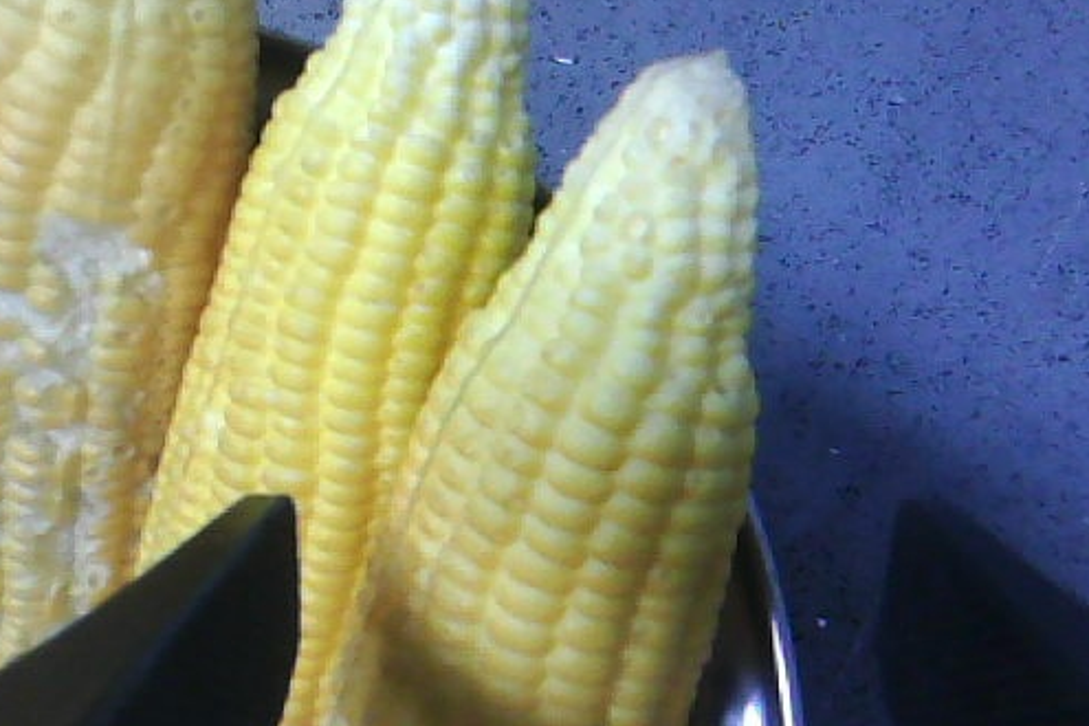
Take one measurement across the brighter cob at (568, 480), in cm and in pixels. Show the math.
Physical size ≈ 4.0 cm
Edge pixels: (416, 433), (733, 533)
Size in pixels = sqrt((733 - 416)^2 + (533 - 433)^2) = 332 px
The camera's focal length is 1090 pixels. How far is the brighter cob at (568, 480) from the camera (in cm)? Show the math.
Distance from the camera = focal length * physical size / size in pixels = 1090 * 4.0 / 332 = 13.1 cm
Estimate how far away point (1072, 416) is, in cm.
30.1
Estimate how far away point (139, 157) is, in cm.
15.3
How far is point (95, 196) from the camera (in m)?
0.152
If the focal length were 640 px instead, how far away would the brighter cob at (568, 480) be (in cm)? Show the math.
Distance from the camera = focal length * physical size / size in pixels = 640 * 4.0 / 332 = 7.7 cm
